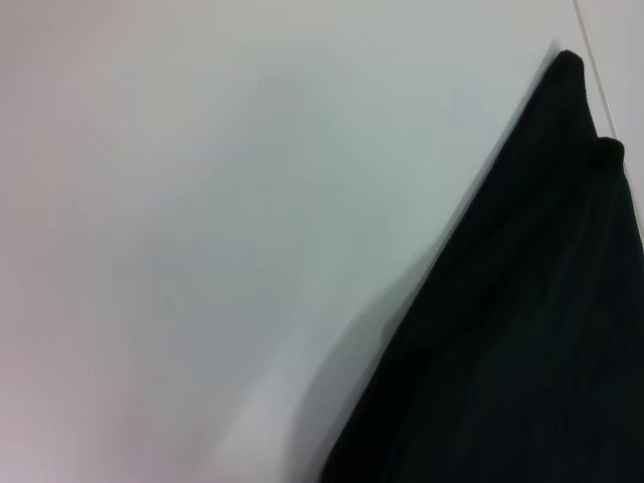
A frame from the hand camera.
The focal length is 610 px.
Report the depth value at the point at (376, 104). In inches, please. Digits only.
7.7

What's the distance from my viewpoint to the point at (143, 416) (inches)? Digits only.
5.4

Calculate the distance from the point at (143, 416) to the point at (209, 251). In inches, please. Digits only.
1.6

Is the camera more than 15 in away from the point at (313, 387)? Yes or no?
no

